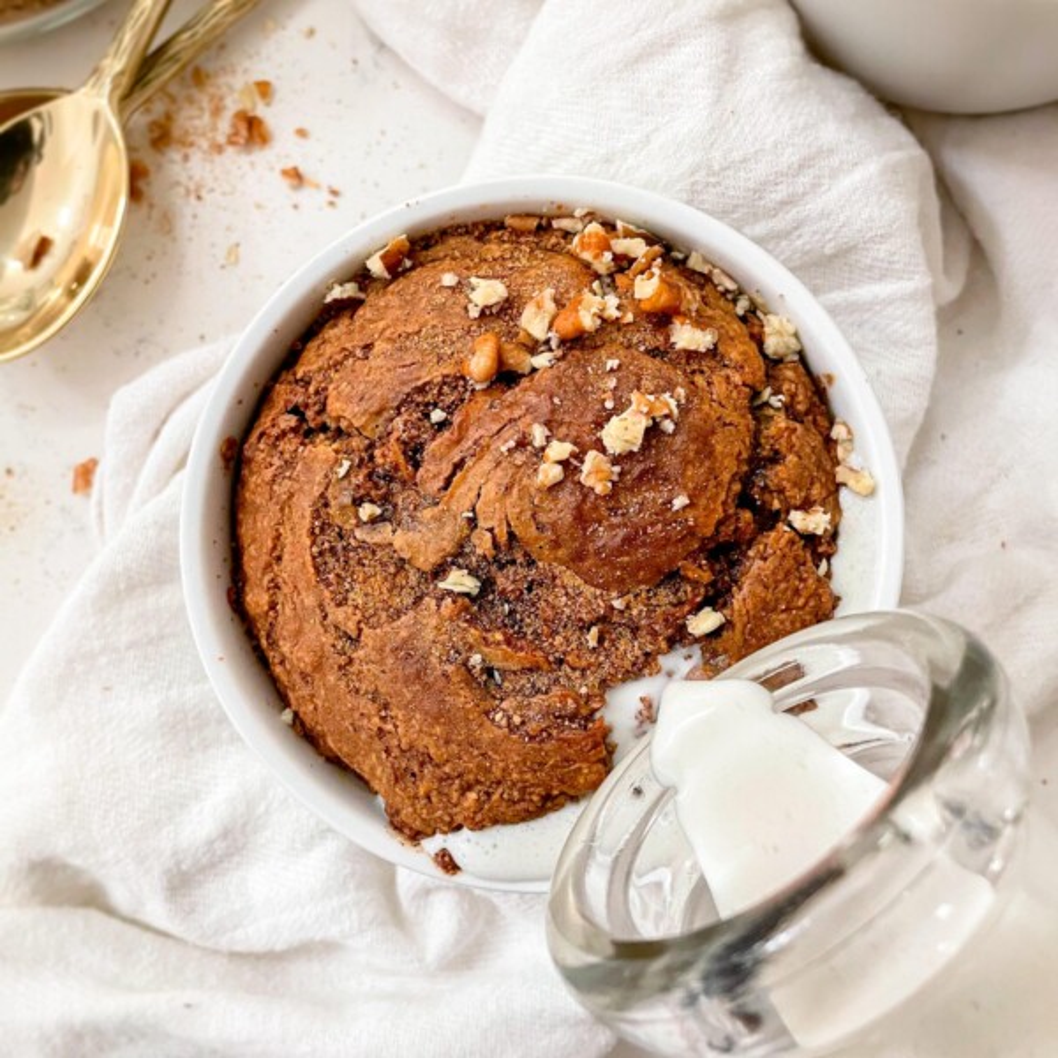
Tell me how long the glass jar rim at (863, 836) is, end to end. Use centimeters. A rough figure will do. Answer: 6cm
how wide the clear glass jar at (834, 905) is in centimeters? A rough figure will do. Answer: 6cm
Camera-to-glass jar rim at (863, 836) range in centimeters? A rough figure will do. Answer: 24cm
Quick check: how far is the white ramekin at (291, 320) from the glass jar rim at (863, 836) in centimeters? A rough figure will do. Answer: 13cm
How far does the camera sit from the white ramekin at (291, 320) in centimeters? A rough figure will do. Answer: 32cm
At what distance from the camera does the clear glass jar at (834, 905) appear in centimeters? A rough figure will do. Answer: 24cm
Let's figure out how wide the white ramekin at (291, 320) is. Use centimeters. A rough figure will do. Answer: 10cm
